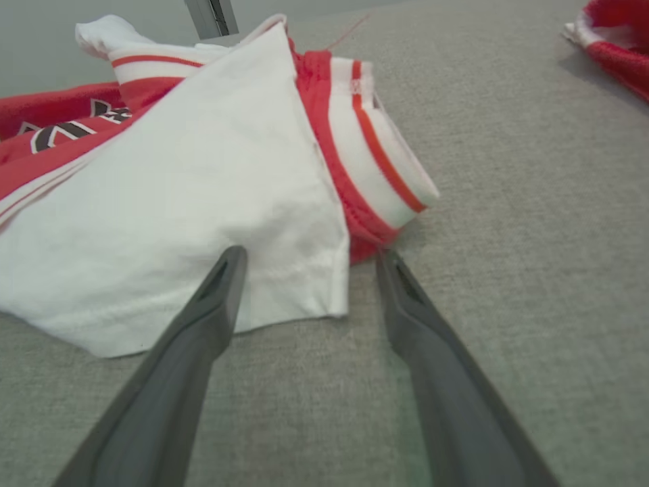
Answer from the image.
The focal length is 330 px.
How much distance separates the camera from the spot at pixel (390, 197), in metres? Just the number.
0.103
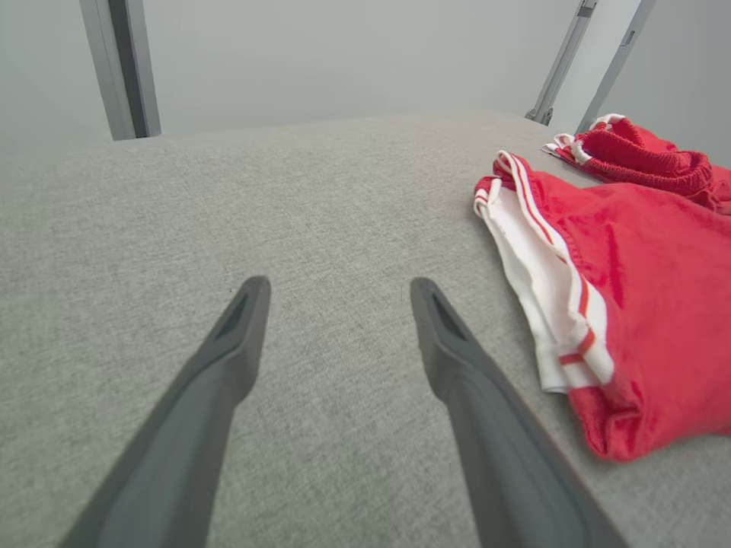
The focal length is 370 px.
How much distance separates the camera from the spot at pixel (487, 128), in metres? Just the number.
0.415
